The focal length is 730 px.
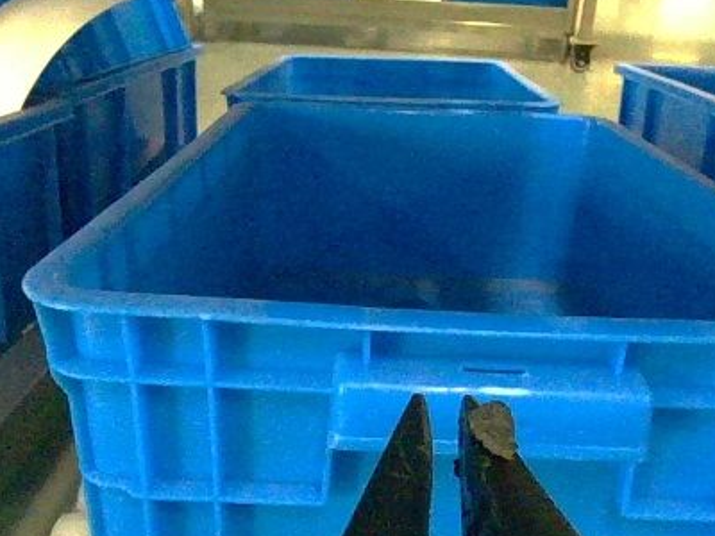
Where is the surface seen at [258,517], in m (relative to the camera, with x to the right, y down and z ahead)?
(-0.036, 0.093, 0.271)

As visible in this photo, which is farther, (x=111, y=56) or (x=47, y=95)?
(x=111, y=56)

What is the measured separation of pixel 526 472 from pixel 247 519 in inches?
8.17

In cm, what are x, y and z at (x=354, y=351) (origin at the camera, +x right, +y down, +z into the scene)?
(-0.1, 2.7, 23.7)

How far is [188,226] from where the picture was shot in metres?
0.417

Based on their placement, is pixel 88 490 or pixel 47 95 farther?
pixel 47 95

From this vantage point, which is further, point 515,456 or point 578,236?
point 578,236

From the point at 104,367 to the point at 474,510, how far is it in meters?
0.189

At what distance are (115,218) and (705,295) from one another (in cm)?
31.0

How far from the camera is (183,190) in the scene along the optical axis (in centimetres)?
40.8

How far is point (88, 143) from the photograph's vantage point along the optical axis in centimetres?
68.0

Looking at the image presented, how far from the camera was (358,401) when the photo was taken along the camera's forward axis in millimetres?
230

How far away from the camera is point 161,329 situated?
23.5 centimetres

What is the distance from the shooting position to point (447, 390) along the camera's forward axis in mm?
228

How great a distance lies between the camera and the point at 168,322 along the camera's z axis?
0.234 m

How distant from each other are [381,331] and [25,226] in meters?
0.430

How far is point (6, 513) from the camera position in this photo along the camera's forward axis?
40.0 cm

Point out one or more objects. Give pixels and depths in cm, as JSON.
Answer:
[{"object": "white curved sheet", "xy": [20, 49], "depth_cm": 57.3}]
